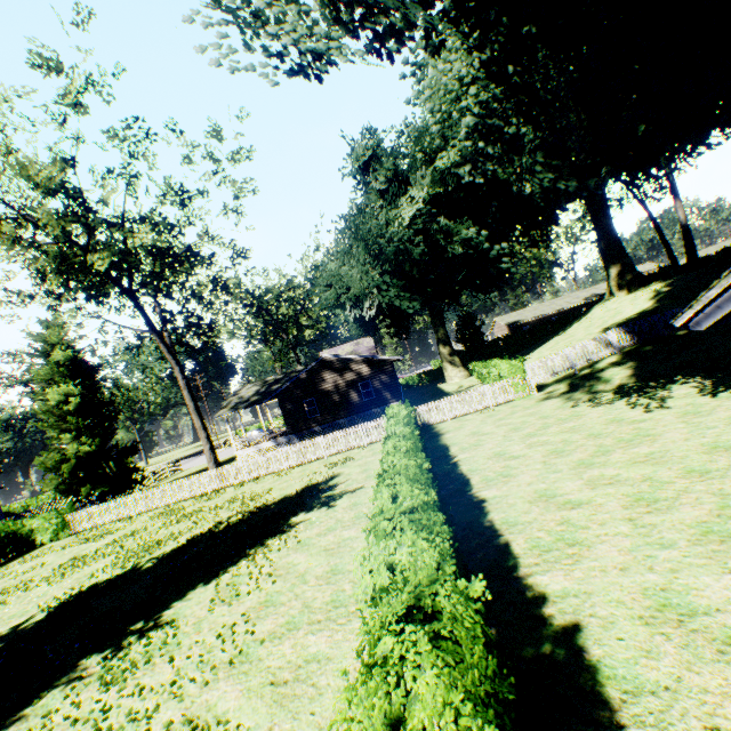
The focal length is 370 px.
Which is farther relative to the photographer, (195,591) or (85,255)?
(85,255)

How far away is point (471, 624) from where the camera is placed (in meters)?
3.04

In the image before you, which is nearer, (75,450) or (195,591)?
(195,591)

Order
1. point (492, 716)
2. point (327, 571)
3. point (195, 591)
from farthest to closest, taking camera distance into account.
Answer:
point (195, 591) > point (327, 571) > point (492, 716)

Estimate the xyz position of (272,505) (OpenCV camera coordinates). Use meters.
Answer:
(-3.90, 5.87, 15.33)

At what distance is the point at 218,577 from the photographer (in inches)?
391

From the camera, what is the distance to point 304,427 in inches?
1230

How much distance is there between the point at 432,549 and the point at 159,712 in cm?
517

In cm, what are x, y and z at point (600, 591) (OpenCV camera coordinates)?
(340, 326, 529)

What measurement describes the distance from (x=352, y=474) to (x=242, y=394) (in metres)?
21.5

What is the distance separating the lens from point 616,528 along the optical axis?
6.60 metres

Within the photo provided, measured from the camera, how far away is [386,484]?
766 centimetres

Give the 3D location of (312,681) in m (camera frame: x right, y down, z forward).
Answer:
(-0.77, 4.60, 5.33)

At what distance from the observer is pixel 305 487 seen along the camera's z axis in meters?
16.4

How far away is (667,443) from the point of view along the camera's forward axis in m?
9.31

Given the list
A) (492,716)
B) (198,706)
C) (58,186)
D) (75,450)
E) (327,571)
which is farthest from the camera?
(75,450)

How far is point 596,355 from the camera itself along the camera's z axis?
20.2m

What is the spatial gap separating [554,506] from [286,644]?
19.8 ft

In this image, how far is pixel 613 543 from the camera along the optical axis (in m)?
6.22

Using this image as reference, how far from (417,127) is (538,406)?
24191 mm

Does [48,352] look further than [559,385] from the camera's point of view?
Yes

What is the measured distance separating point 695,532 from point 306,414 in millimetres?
27418

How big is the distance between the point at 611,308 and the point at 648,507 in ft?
97.3
